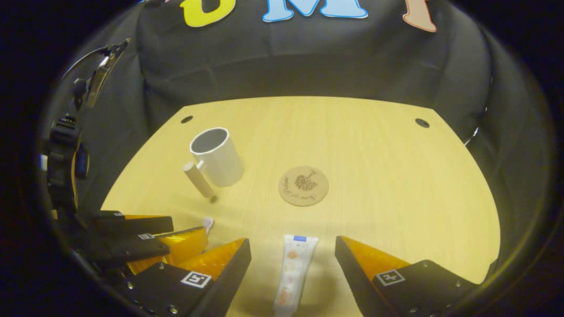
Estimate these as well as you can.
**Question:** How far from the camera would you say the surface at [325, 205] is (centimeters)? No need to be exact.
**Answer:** 26 cm

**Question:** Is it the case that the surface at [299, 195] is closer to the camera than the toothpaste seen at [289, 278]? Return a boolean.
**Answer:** false

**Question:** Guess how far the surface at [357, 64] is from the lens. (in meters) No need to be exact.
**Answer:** 0.45 m

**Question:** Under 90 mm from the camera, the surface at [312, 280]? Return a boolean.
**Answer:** false

